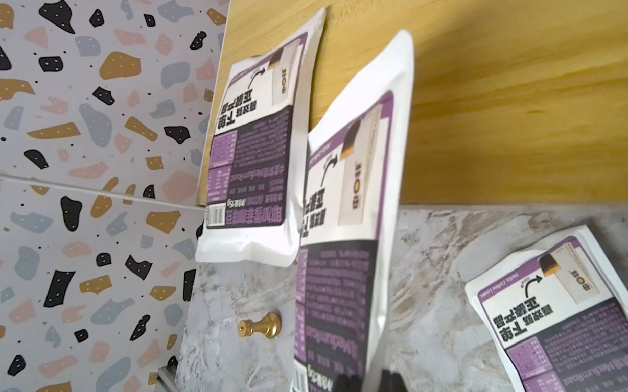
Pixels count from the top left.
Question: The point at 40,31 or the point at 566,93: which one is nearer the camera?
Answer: point at 566,93

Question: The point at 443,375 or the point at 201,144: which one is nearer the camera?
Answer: point at 443,375

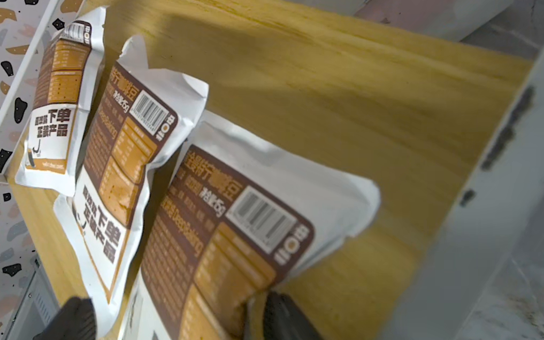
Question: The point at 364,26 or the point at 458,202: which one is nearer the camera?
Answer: point at 458,202

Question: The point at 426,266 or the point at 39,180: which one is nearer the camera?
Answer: point at 426,266

